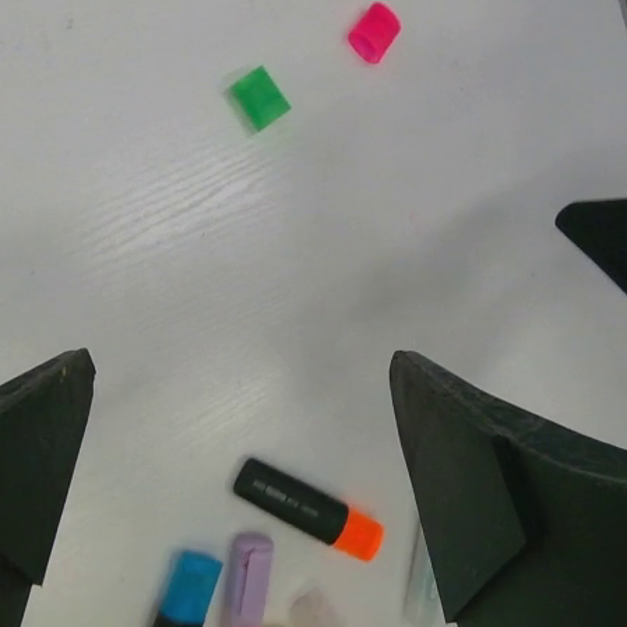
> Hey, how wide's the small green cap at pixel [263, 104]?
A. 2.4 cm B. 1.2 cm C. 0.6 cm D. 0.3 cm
A
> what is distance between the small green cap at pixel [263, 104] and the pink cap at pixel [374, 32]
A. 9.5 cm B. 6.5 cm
A
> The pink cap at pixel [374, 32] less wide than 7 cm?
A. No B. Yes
B
